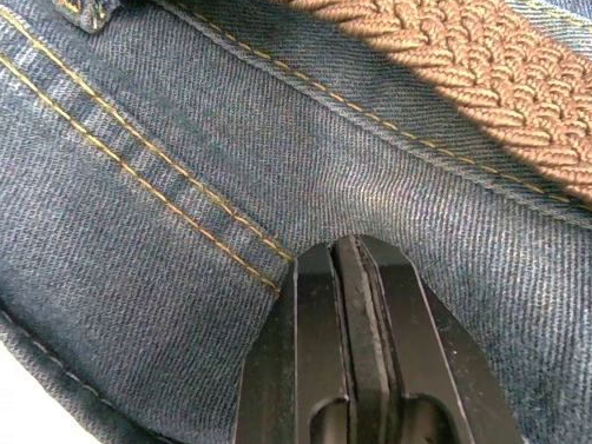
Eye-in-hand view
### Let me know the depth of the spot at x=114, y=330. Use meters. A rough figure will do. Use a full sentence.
Looking through the camera, the spot at x=114, y=330 is about 0.09 meters away.

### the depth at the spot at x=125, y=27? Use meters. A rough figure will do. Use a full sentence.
The camera sees the spot at x=125, y=27 at a depth of 0.10 meters.

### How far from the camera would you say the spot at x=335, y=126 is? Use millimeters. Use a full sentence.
The spot at x=335, y=126 appears at a camera distance of 102 millimeters.

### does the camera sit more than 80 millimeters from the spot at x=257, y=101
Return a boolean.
True

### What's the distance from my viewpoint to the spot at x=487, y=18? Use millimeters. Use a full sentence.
The distance between the lens and the spot at x=487, y=18 is 81 millimeters.

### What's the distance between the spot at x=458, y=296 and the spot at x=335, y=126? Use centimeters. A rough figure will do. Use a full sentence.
The distance of the spot at x=458, y=296 from the spot at x=335, y=126 is about 4 centimeters.

